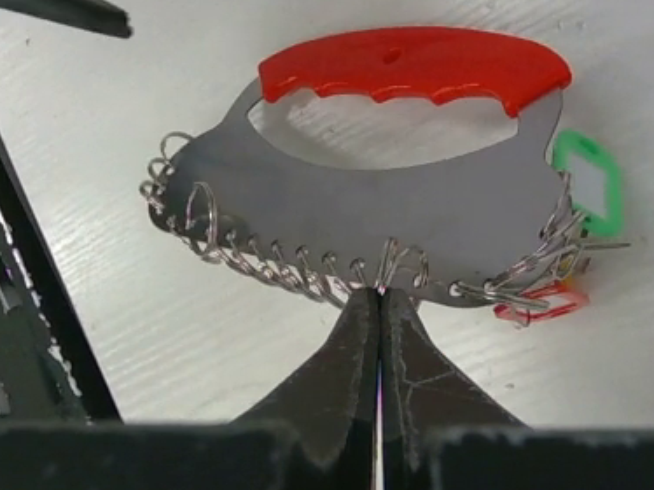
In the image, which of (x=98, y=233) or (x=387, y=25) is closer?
(x=387, y=25)

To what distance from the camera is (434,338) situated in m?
0.237

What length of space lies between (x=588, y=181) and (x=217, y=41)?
0.144m

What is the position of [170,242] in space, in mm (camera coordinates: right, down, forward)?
(-61, -1, 277)

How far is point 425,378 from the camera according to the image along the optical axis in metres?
0.094

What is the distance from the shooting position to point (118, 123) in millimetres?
279

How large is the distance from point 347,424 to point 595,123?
0.164 meters

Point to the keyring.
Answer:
(390, 179)

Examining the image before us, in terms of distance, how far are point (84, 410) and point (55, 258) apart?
0.066m

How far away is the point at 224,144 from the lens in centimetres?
22.3

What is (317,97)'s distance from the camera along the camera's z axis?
244mm

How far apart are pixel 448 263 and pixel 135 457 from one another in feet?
0.413

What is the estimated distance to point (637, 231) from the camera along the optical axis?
0.676 ft

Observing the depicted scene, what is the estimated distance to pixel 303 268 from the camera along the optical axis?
0.175m

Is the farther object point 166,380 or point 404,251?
point 166,380

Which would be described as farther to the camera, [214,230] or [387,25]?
[387,25]

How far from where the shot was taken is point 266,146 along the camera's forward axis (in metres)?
0.224

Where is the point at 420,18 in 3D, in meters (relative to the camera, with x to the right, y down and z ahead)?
(0.032, -0.076, 0.225)
